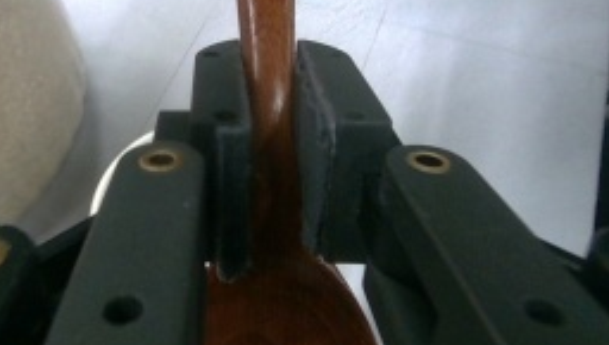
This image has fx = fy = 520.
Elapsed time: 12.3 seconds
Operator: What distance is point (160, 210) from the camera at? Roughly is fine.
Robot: I'd estimate 6 cm.
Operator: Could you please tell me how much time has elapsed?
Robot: The elapsed time is 12.3 seconds.
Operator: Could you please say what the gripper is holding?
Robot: A brown wooden spoon.
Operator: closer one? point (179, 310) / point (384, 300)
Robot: Point (179, 310) sits closer.
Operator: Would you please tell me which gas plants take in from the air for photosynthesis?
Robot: Plants take in carbon dioxide for photosynthesis.
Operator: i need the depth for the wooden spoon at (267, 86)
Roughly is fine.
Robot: Maybe 10 cm.
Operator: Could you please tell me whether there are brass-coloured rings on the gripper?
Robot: Yes, there are.
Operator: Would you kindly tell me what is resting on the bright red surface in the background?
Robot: The surface in the background is actually a pale greyish white, not bright red.
